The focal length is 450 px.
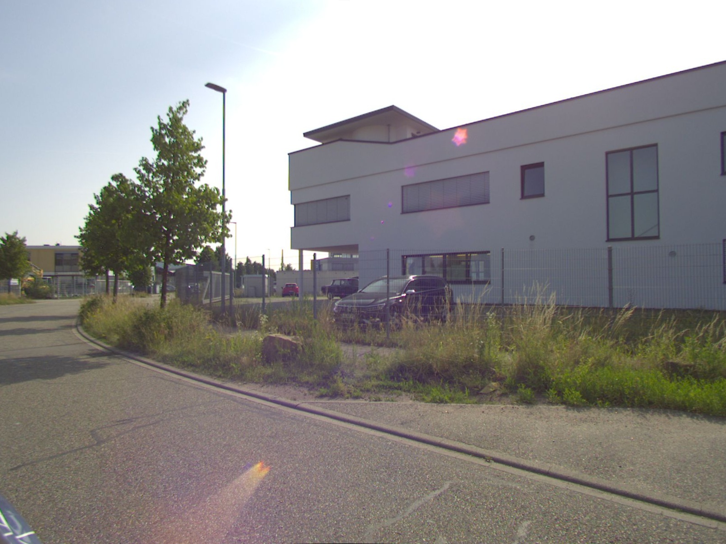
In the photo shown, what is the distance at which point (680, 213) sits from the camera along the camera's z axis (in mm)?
17748

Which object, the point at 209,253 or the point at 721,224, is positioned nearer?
the point at 209,253

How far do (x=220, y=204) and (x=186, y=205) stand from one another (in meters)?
1.07

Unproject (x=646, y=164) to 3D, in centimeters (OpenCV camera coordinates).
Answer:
(1217, -452, 1995)

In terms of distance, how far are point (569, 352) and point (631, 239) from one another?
16177 mm

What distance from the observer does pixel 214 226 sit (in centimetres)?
1033

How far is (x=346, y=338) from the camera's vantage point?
1155 cm

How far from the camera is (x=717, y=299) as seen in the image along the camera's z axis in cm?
1702

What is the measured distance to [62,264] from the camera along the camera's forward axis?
76493mm

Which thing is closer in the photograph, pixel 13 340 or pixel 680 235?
pixel 13 340

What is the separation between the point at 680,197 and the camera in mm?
17745

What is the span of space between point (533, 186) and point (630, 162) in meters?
4.54

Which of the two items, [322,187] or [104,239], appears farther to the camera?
[322,187]

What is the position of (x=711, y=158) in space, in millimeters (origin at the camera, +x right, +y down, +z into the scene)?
(12849, -4076, 17190)

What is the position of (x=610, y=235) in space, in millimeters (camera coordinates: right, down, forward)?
(10358, -1520, 19415)

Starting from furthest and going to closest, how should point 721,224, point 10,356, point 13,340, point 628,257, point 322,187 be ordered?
point 322,187, point 628,257, point 721,224, point 13,340, point 10,356

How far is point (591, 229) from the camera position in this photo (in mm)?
19626

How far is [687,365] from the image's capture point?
251 inches

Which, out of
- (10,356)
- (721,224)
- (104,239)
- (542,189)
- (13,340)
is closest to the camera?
(10,356)

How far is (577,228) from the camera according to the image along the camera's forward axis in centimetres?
1997

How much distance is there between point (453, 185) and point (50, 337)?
1869cm

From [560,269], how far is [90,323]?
18816 mm

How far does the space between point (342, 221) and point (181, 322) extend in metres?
19.0
